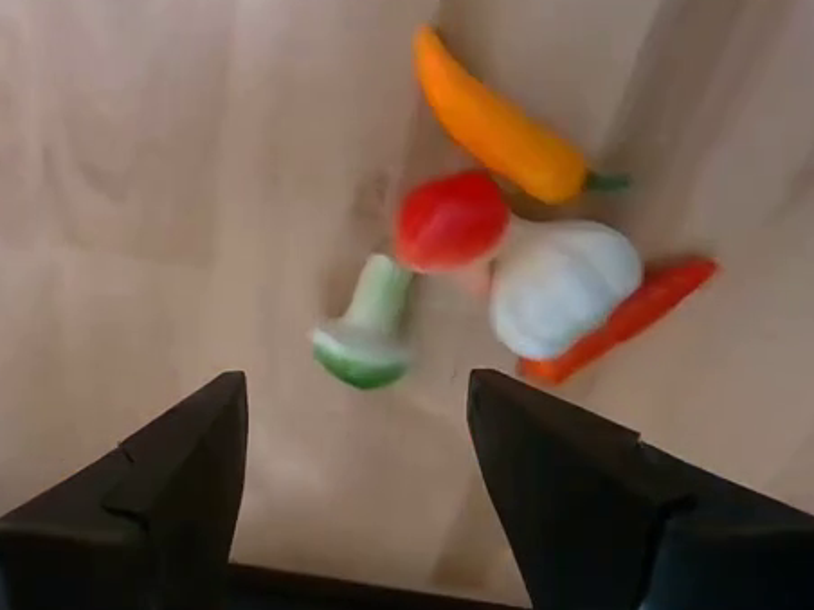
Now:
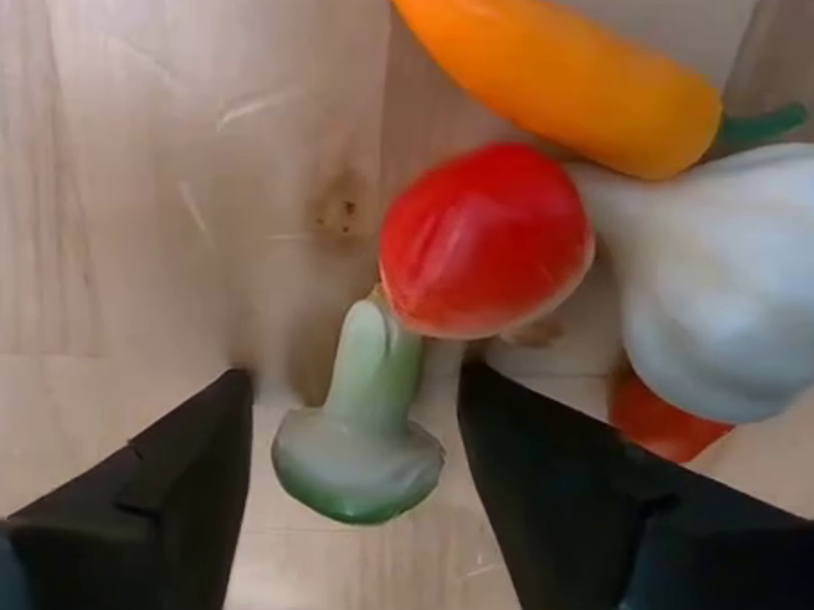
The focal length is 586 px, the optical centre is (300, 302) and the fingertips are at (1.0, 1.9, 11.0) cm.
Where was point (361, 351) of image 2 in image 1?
[375, 283]
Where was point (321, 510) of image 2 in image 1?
[339, 371]
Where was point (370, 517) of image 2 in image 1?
[367, 377]
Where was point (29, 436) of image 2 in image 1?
[147, 317]
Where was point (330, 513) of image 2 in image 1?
[344, 373]
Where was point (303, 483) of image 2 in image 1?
[331, 353]
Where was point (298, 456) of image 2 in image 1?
[326, 339]
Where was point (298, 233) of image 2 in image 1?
[347, 204]
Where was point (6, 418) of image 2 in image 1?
[136, 302]
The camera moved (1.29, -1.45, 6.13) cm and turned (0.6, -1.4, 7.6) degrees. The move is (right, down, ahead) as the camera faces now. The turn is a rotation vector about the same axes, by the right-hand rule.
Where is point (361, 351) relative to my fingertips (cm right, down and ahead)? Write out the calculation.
Same point in image 1: (375, 283)
Lens distortion: small
Corrected for the turn = (375, 283) rotated by (-0.6, 1.4, -7.6) degrees = (387, 278)
Disparity in y = 278 - 351 = -73 px
Pixels from centre = 278 - 302 = -24 px
Depth = (focal length * move down - pixels from centre * move ahead) / disparity = (586 * (-1.45) - (-24) * 6.13) / (-73) = (-849.7 - (-147.12)) / (-73) = -702.58 / (-73) = 9.6 cm
Right of the camera = (x - centre x) * depth / focal length = (361 - 300) * 9.6 / 586 = 1.0 cm
Down from the camera = (y - centre y) * depth / focal length = (351 - 302) * 9.6 / 586 = 0.8 cm
Offset = (right, down, depth) - fingertips = (1.0, 0.8, 9.6) - (1.0, 1.9, 11.0) = (0.0, -1.1, -1.4) cm
Between the fingers? maybe
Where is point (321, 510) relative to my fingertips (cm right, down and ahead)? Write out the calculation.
Same point in image 1: (339, 371)
Lens distortion: small
Corrected for the turn = (339, 371) rotated by (-0.6, 1.4, -7.6) degrees = (363, 371)
Disparity in y = 371 - 510 = -139 px
Pixels from centre = 371 - 302 = 69 px
Depth = (focal length * move down - pixels from centre * move ahead) / disparity = (586 * (-1.45) - 69 * 6.13) / (-139) = (-849.7 - 422.97) / (-139) = -1272.67 / (-139) = 9.2 cm
Right of the camera = (x - centre x) * depth / focal length = (321 - 300) * 9.2 / 586 = 0.3 cm
Down from the camera = (y - centre y) * depth / focal length = (510 - 302) * 9.2 / 586 = 3.3 cm
Offset = (right, down, depth) - fingertips = (0.3, 3.3, 9.2) - (1.0, 1.9, 11.0) = (-0.7, 1.4, -1.8) cm
Between the fingers? yes
